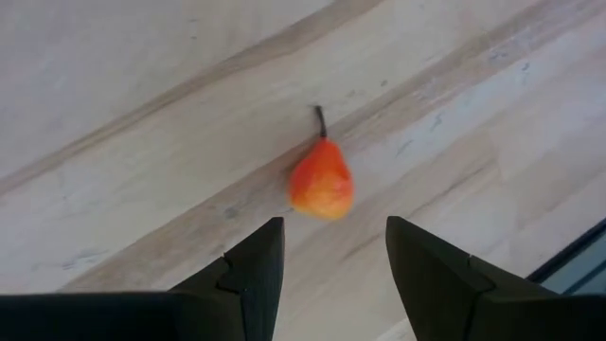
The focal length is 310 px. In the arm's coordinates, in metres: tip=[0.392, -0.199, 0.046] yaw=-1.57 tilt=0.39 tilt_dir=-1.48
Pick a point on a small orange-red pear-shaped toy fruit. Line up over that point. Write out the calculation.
Small orange-red pear-shaped toy fruit: at (322, 182)
Going straight down, the gripper lands at: (312, 206)
Offset right in the image ≈ 0.005 m
Offset up in the image ≈ 0.010 m
Image right, in the arm's axes = (cos(yaw), sin(yaw)) = (cos(-1.57), sin(-1.57)) = (0.001, -1.000)
Image up, in the arm's axes = (-sin(yaw), cos(yaw)) = (1.000, 0.001)
Move = offset right × image right + offset up × image up = 0.005 × (0.001, -1.000) + 0.010 × (1.000, 0.001) = (0.010, -0.005) m
Target = tip + move = (0.392, -0.199) + (0.010, -0.005) = (0.402, -0.204) m
Distance to move = √(0.010² + (-0.005)²) = 0.011 m
Already lined up (within 0.02 m)? 0.011 < 0.02, so yes
